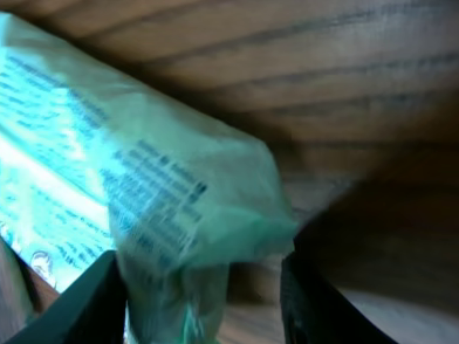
In the tool frame, the green packet at (116, 171)'s up/down displacement from the approach line is 2.9 cm up.
From the hand's current position, the green packet at (116, 171) is to the left.
